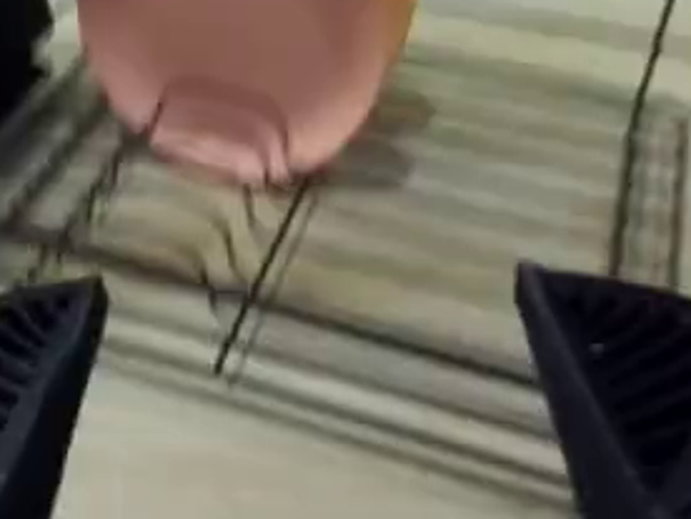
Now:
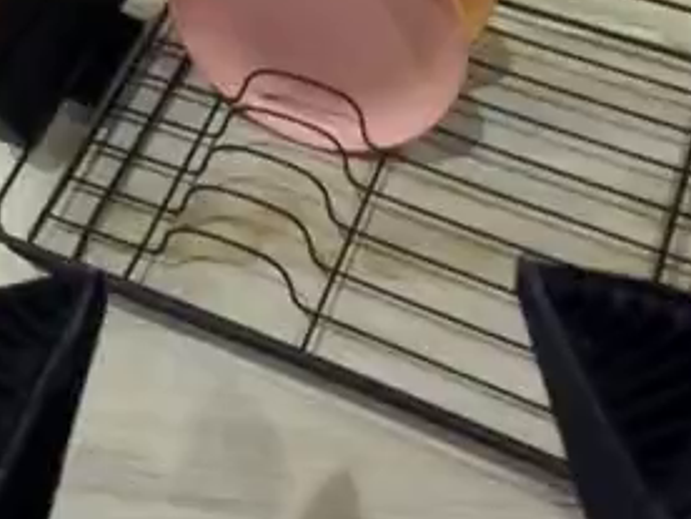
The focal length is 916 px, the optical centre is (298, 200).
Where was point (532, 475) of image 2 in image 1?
[502, 494]
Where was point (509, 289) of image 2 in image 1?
[453, 304]
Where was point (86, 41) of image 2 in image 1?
out of view
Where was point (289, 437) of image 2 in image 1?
[204, 469]
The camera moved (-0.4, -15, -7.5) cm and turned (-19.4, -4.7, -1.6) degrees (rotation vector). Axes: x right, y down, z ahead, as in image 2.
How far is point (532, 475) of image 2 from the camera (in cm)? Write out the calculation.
Same point in image 1: (502, 494)
Lens distortion: small
With the camera's turn undone = (502, 494) rotated by (19.4, 4.7, 1.6) degrees = (567, 183)
Disparity in y = 183 - 475 = -292 px
Pixels from centre = 183 - 200 = -17 px
Depth = (focal length * move down - pixels from centre * move ahead) / disparity = (916 * (-15) - (-17) * (-7.5)) / (-292) = (-13740 - 127.5) / (-292) = -13867.5 / (-292) = 47.5 cm
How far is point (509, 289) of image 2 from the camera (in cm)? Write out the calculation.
Same point in image 1: (453, 304)
Lens distortion: small
With the camera's turn undone = (453, 304) rotated by (19.4, 4.7, 1.6) degrees = (537, -6)
Disparity in y = -6 - 289 = -295 px
Pixels from centre = -6 - 200 = -206 px
Depth = (focal length * move down - pixels from centre * move ahead) / disparity = (916 * (-15) - (-206) * (-7.5)) / (-295) = (-13740 - 1545) / (-295) = -15285 / (-295) = 51.8 cm
